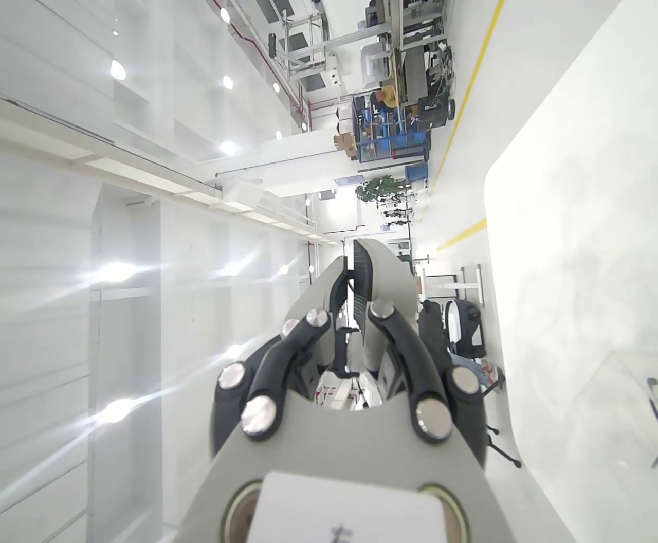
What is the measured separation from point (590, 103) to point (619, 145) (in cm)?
6.6

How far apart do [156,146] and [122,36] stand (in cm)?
150.4

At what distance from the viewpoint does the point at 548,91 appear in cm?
128.5

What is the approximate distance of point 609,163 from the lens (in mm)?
219

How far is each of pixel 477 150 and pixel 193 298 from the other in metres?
4.90

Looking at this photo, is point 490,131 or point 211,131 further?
point 211,131

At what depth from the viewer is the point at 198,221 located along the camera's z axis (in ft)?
14.95

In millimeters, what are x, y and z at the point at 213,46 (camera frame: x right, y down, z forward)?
(-2816, -4304, 4754)

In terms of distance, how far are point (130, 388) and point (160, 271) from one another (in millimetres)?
1722

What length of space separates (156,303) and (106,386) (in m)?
1.19

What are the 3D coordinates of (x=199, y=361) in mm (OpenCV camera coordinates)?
(-2639, 1901, 4046)

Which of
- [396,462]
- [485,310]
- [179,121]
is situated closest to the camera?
[396,462]

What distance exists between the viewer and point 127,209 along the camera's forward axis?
3792 mm

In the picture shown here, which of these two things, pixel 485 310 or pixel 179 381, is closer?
pixel 485 310

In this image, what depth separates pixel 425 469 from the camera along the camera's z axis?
0.05 m

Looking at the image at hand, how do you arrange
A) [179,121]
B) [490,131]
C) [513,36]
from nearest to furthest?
[513,36] < [490,131] < [179,121]

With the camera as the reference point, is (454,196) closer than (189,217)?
Yes

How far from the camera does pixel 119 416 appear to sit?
3.15m

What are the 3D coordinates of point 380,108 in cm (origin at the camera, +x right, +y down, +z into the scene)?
(63.5, -288.2, 452.9)

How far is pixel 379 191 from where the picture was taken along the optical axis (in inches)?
236.84

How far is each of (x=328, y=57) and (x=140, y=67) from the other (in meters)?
2.95

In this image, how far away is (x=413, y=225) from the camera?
6.73 metres

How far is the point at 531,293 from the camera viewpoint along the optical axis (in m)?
0.36
